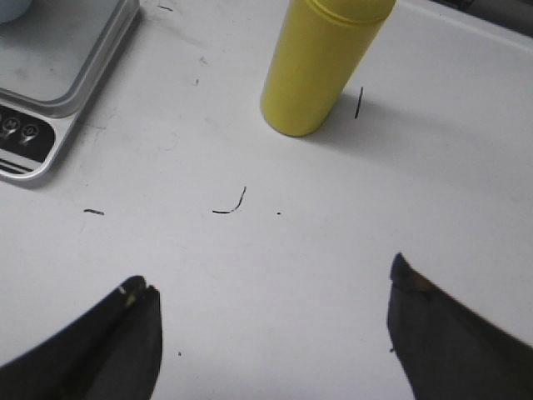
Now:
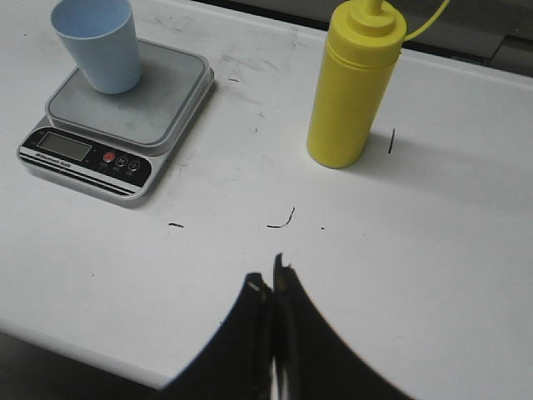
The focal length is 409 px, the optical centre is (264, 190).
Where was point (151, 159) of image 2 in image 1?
[54, 122]
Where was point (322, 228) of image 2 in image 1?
[278, 213]
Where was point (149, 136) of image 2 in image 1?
[50, 90]
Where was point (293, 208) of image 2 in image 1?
[244, 188]
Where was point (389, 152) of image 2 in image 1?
[355, 117]
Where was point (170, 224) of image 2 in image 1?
[85, 211]
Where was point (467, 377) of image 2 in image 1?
hidden
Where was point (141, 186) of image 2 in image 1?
[42, 161]
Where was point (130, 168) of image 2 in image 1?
[24, 135]
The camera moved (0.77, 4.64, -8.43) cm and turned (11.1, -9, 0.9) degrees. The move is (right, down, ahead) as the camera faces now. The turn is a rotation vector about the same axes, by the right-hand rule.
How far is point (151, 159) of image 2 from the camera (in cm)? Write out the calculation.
Match in image 1: (54, 122)
Lens distortion: small
Without the rotation = (54, 122) rotated by (-11.1, 9, -0.9) degrees = (131, 206)
Parallax in y = 206 − 159 = 47 px
Pixels from centre = 206 − 190 = 16 px
Depth = (focal length × move down − pixels from centre × move ahead) / parallax = (409 × 4.64 − 16 × (-8.43)) / 47 = (1897.76 − (-134.88)) / 47 = 2032.64 / 47 = 43.2 cm
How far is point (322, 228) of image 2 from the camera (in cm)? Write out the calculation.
Match in image 1: (278, 213)
Lens distortion: small
Without the rotation = (278, 213) rotated by (-11.1, 9, -0.9) degrees = (346, 295)
Parallax in y = 295 − 228 = 67 px
Pixels from centre = 295 − 190 = 105 px
Depth = (focal length × move down − pixels from centre × move ahead) / parallax = (409 × 4.64 − 105 × (-8.43)) / 67 = (1897.76 − (-885.15)) / 67 = 2782.91 / 67 = 41.5 cm
